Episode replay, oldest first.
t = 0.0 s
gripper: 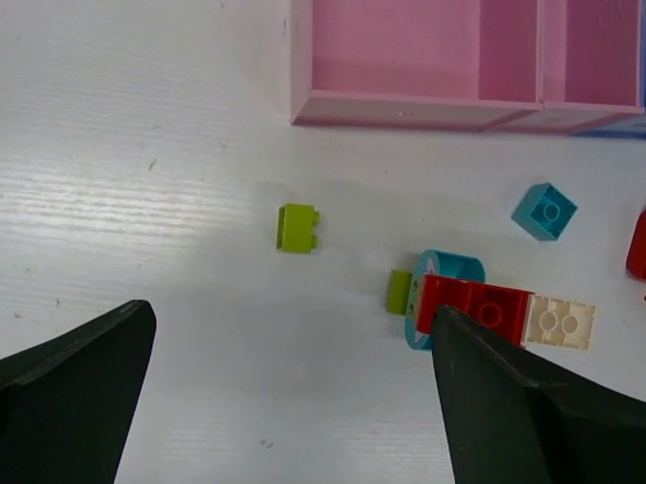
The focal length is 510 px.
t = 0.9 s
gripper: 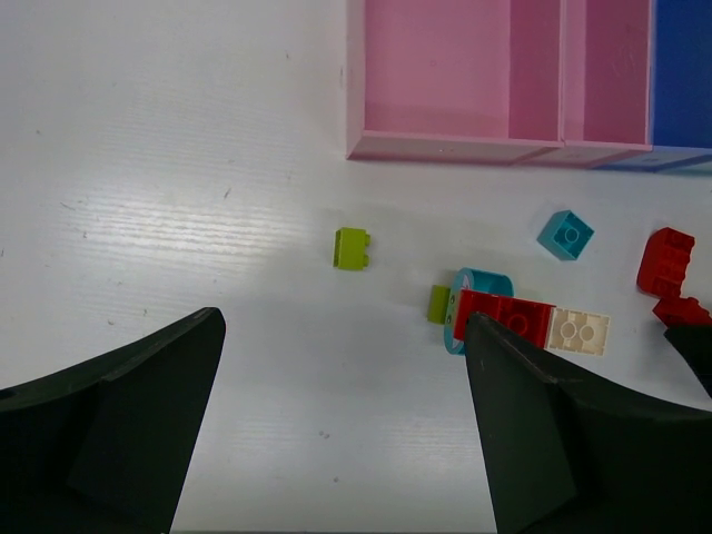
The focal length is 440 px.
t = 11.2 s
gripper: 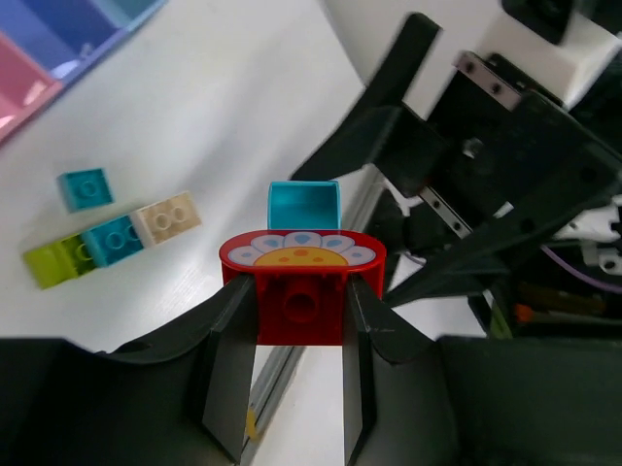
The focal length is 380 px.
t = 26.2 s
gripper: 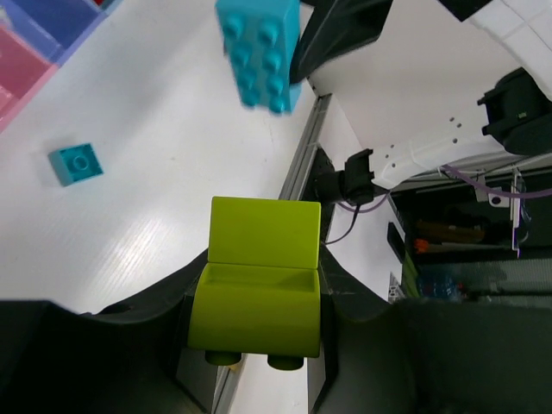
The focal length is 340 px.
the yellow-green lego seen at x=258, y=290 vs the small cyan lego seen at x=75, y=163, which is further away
That's the small cyan lego.
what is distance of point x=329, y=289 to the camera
Roughly 90 mm from the viewpoint.
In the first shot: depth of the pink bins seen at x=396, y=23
373 mm or so.
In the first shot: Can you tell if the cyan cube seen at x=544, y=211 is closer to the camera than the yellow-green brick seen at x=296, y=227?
no
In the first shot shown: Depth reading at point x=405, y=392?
I'd estimate 378 mm.
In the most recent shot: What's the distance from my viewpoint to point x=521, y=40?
That's 304 mm.
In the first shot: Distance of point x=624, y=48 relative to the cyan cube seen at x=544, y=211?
120 mm or so.
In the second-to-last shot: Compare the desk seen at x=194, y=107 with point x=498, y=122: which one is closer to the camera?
Looks like point x=498, y=122.
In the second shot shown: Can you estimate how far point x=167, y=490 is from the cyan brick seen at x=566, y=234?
approx 364 mm
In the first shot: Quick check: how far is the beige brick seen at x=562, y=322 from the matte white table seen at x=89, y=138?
~328 mm
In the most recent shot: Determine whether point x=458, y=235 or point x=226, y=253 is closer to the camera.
Looks like point x=226, y=253.
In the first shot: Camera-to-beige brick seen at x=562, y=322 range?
Its depth is about 318 mm.
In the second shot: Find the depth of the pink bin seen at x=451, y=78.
The depth is 370 mm.
